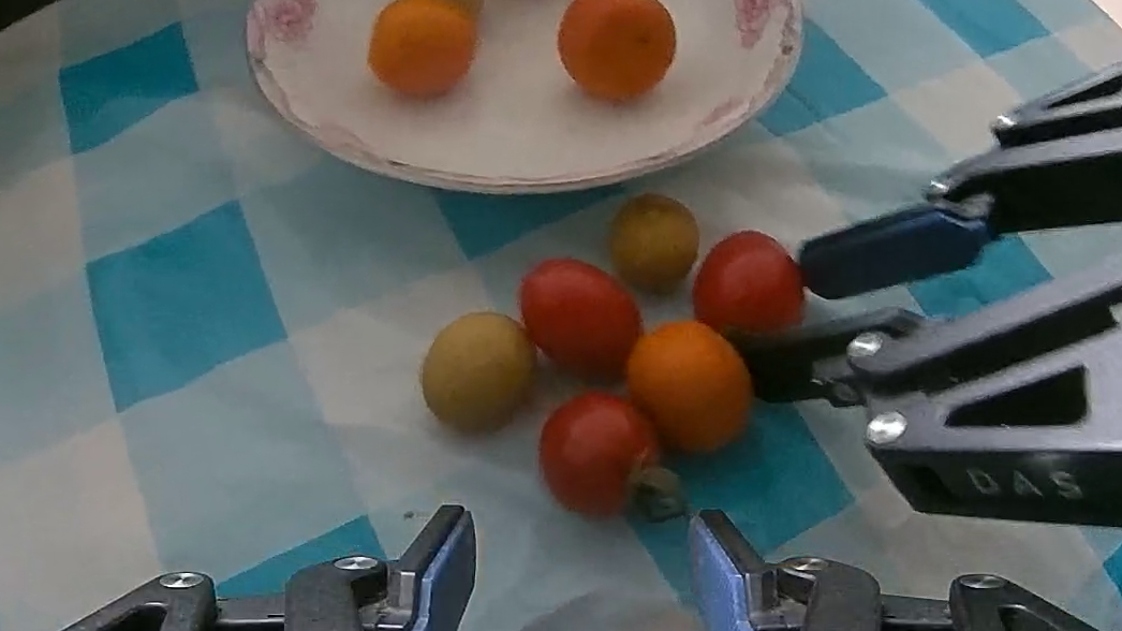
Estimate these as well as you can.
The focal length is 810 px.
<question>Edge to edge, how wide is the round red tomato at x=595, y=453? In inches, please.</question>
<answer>1.1</answer>
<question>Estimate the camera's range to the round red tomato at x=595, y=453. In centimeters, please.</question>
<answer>17.7</answer>
